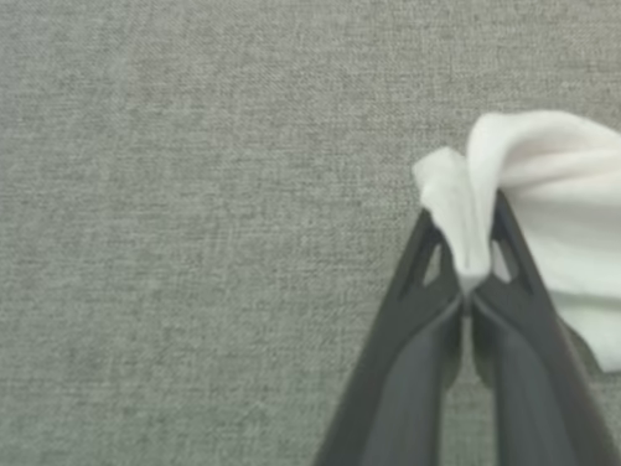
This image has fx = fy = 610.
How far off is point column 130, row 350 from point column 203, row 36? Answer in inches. Point column 203, row 36 and point column 130, row 350 are 3.1 inches apart.
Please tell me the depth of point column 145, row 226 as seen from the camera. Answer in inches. Point column 145, row 226 is at a depth of 5.5 inches.
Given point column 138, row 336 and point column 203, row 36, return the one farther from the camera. For point column 138, row 336 versus point column 203, row 36, the deeper object is point column 203, row 36.
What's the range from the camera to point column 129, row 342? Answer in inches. Point column 129, row 342 has a depth from the camera of 5.1 inches.
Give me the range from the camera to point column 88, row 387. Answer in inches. The picture puts point column 88, row 387 at a depth of 5.0 inches.
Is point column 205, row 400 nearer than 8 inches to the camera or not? yes
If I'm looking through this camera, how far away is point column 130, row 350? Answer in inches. From the lens, point column 130, row 350 is about 5.0 inches away.
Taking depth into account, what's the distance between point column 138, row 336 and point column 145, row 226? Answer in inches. Measured in 3D, the distance from point column 138, row 336 to point column 145, row 226 is 0.9 inches.
